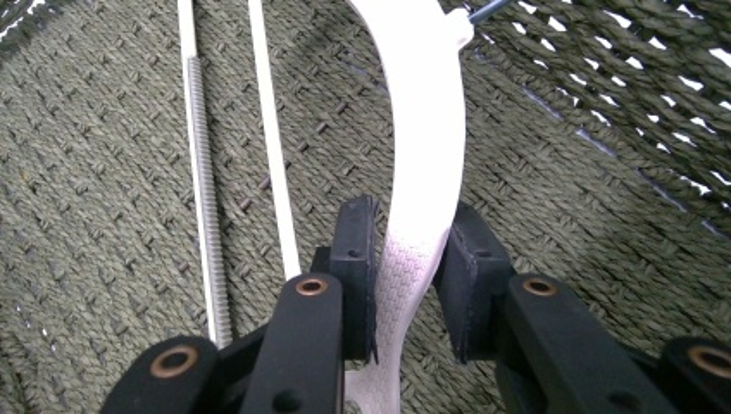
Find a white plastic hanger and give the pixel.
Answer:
(426, 130)

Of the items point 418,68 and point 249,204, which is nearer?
point 418,68

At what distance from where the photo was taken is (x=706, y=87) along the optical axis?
10.3 cm

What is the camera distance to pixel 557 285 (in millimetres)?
70

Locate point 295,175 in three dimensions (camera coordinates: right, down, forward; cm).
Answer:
(-3.2, -1.5, 16.9)

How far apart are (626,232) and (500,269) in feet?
0.323

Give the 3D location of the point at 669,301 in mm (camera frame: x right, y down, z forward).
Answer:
(109, 34, 133)

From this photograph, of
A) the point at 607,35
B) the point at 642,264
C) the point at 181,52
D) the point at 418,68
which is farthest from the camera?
the point at 181,52

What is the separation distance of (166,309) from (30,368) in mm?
73

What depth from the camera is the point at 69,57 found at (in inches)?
8.24

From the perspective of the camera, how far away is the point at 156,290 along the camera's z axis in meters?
0.170

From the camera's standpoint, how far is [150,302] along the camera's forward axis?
0.555ft

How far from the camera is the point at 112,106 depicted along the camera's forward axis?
0.645ft

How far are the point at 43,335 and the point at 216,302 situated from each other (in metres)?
0.092

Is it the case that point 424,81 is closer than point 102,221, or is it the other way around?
point 424,81

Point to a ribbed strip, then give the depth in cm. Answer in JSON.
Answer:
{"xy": [202, 173], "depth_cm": 17.3}

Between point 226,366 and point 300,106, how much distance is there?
13.5cm

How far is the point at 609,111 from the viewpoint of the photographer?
139 mm

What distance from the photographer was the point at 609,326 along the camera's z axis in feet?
0.442
